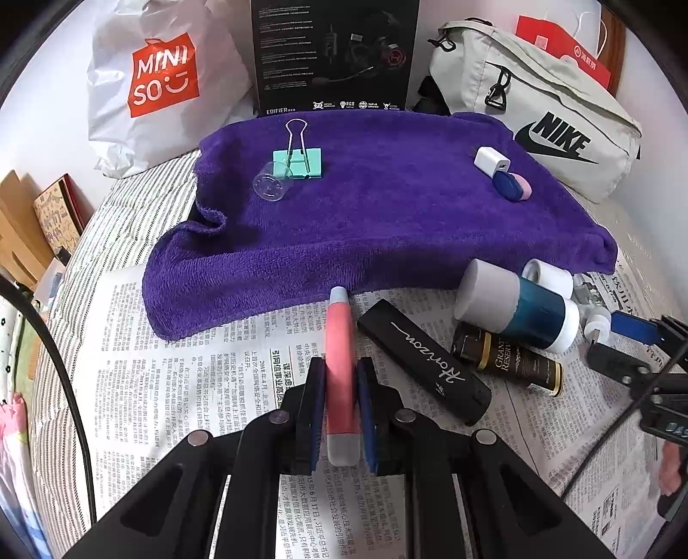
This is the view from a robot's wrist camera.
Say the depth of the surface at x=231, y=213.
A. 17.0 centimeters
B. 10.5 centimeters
A

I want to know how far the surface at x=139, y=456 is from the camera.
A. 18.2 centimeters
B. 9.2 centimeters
B

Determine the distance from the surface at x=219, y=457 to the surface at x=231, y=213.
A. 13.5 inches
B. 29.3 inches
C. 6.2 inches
C

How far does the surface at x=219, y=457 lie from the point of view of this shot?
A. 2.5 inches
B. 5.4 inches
A

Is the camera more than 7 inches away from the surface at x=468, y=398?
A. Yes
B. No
B

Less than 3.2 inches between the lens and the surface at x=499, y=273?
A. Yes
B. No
B

